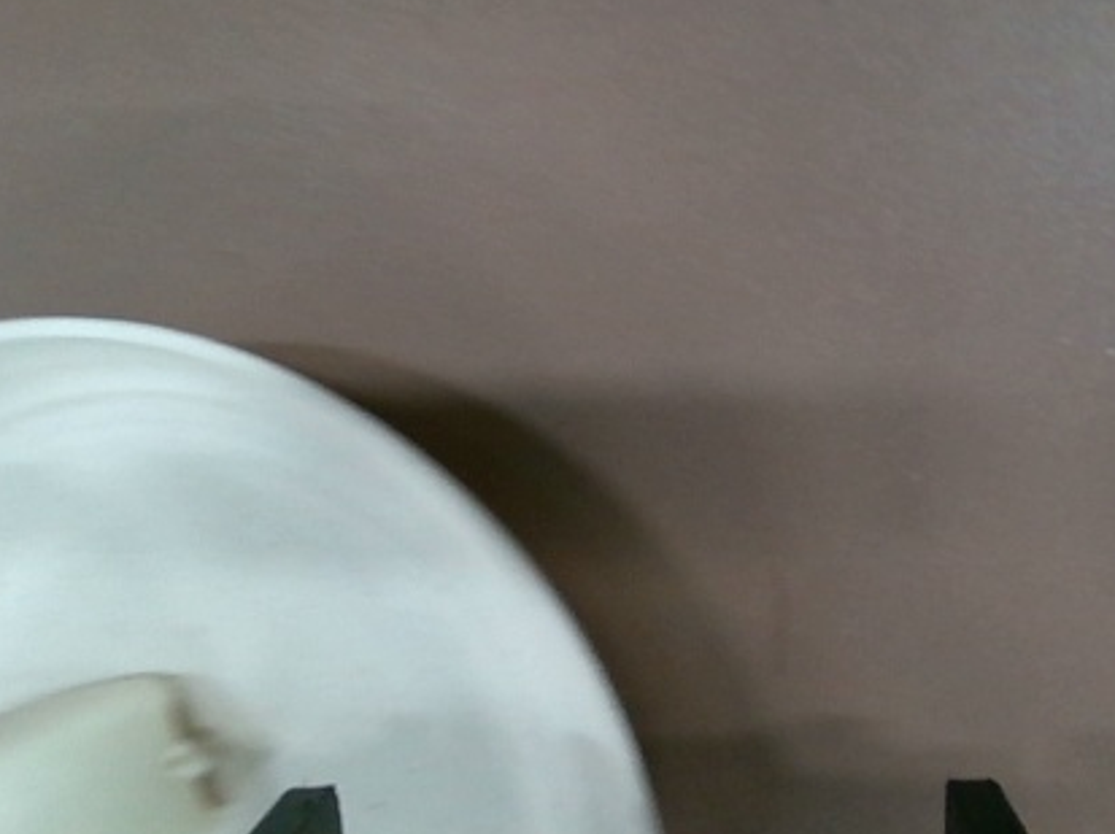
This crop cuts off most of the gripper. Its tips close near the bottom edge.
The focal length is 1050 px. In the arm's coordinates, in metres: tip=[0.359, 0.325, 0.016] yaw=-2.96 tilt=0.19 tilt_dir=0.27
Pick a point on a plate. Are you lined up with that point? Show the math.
Plate: at (247, 584)
Where the gripper would land: (677, 741)
Offset right in the image ~ -0.079 m
Offset up in the image ~ 0.028 m
Image right, in the arm's axes = (cos(yaw), sin(yaw)) = (cos(-2.96), sin(-2.96)) = (-0.984, -0.181)
Image up, in the arm's axes = (-sin(yaw), cos(yaw)) = (0.181, -0.984)
Move = offset right * image right + offset up * image up = -0.079 * (-0.984, -0.181) + 0.028 * (0.181, -0.984) = (0.083, -0.013) m
Goal = tip + move = (0.359, 0.325) + (0.083, -0.013) = (0.442, 0.312) m
Length of the move = sqrt(0.083**2 + (-0.013)**2) = 0.084 m
Lined up (within 0.02 m)? 0.084 >= 0.02, so no
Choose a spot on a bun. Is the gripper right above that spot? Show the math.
Bun: at (6, 813)
Where the gripper would land: (677, 741)
Offset right in the image ~ -0.123 m
Offset up in the image ~ -0.014 m
Image right, in the arm's axes = (cos(yaw), sin(yaw)) = (cos(-2.96), sin(-2.96)) = (-0.984, -0.181)
Image up, in the arm's axes = (-sin(yaw), cos(yaw)) = (0.181, -0.984)
Move = offset right * image right + offset up * image up = -0.123 * (-0.984, -0.181) + (-0.014) * (0.181, -0.984) = (0.118, 0.036) m
Goal = tip + move = (0.359, 0.325) + (0.118, 0.036) = (0.477, 0.361) m
Length of the move = sqrt(0.118**2 + 0.036**2) = 0.123 m
Lined up (within 0.02 m)? 0.123 >= 0.02, so no
